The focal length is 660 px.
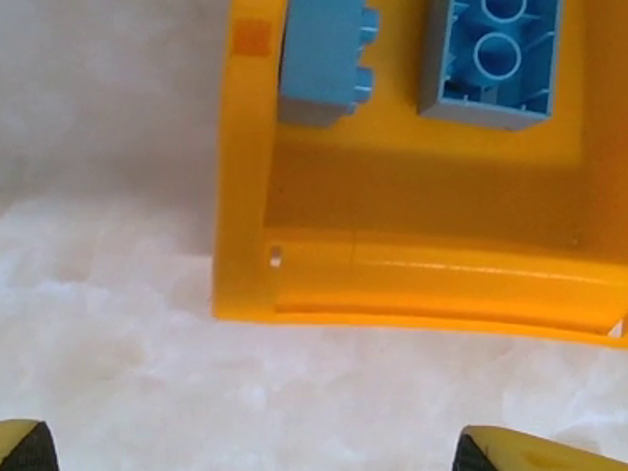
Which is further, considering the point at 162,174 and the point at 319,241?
the point at 162,174

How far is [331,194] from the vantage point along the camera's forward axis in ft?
0.645

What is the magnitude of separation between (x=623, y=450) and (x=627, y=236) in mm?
71

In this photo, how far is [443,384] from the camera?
0.202 meters

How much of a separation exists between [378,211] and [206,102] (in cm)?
6.1

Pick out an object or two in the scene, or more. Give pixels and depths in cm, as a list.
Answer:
- upturned blue brick (496,2): 18.9 cm

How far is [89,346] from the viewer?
186 mm

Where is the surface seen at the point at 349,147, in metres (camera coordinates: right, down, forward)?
(0.010, -0.026, 0.198)

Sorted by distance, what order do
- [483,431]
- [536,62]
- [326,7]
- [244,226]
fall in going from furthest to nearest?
1. [536,62]
2. [326,7]
3. [244,226]
4. [483,431]

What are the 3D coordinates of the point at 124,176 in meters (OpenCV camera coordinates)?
(-0.056, -0.018, 0.189)

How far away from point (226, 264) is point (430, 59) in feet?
0.294

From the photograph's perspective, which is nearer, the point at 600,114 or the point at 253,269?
the point at 253,269

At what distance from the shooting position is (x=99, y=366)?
0.186 meters

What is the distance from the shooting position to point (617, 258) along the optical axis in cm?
18.7

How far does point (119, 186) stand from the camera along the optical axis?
0.189 metres

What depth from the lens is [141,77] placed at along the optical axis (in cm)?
19.1

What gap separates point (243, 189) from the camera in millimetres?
129

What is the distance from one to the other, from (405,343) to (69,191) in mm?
109
